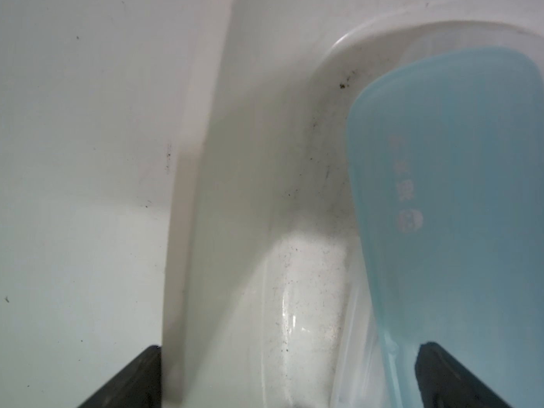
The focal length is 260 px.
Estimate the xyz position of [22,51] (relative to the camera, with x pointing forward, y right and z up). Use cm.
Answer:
(18.3, -15.7, 9.1)

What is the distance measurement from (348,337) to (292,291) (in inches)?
1.69

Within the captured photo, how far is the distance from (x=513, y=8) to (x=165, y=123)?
0.190 metres

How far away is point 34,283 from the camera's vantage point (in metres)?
0.202

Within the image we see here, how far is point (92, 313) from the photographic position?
19.4cm

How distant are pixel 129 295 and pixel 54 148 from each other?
10.3 cm

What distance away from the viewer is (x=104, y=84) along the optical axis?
173 millimetres

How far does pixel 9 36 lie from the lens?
184mm

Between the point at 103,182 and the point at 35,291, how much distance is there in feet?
0.315

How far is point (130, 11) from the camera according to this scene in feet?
0.536

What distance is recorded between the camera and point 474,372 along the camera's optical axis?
12.4 centimetres

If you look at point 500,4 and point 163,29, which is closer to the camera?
point 500,4

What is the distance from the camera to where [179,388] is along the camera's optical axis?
0.097m

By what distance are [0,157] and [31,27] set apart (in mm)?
83

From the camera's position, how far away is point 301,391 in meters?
0.165

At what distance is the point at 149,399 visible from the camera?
0.285 ft

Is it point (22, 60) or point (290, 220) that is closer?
point (290, 220)

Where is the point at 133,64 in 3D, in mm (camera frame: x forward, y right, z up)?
(167, -82, 78)

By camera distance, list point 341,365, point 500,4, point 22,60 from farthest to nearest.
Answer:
point 22,60 → point 341,365 → point 500,4

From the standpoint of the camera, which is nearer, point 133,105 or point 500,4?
point 500,4

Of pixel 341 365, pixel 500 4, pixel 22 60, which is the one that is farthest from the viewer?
pixel 22 60

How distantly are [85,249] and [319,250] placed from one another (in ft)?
0.521

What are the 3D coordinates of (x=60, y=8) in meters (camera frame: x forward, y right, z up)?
(0.174, -0.127, 0.111)
